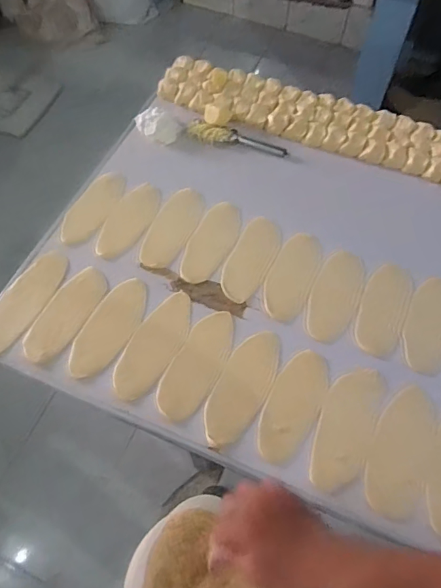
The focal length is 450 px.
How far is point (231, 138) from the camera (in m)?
0.924
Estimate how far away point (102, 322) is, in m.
0.730
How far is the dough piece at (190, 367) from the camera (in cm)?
70.4
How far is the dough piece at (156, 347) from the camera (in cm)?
72.7
